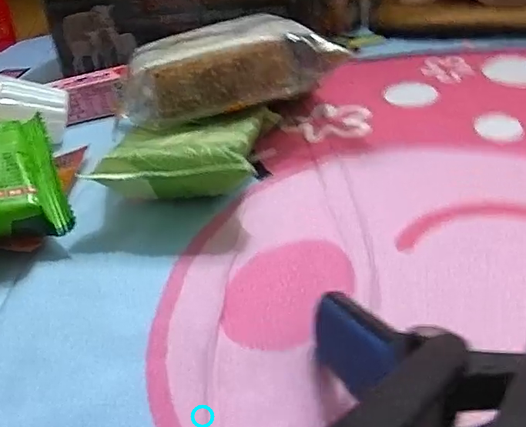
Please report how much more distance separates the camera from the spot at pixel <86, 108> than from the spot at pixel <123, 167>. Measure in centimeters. Depth difference is 10.1 cm.
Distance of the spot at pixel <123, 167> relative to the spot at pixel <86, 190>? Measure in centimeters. Just about 4.8 cm.
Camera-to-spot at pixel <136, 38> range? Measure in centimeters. Looks like 35.7 cm.
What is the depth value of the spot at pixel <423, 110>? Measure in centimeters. 26.9 cm or so.
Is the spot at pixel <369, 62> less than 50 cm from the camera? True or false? True
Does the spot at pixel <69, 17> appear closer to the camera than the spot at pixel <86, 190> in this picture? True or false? False
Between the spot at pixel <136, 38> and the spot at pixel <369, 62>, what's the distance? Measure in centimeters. Roughly 15.1 cm in a straight line.
